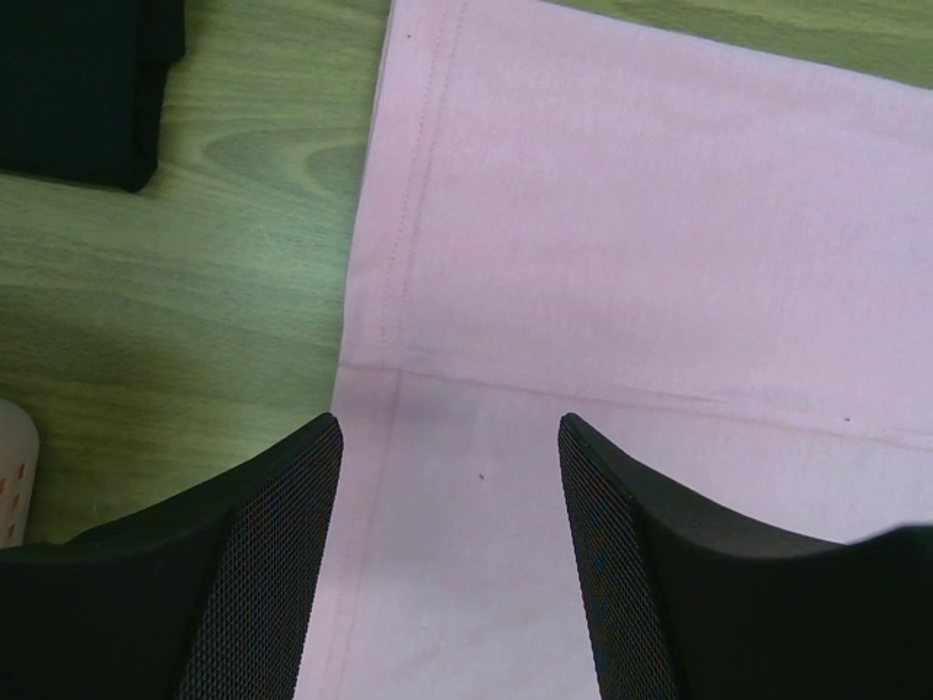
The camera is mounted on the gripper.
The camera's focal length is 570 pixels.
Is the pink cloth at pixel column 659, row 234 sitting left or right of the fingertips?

Easy: right.

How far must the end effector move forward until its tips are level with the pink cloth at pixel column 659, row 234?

Roughly 9.1 cm ahead of the tips.

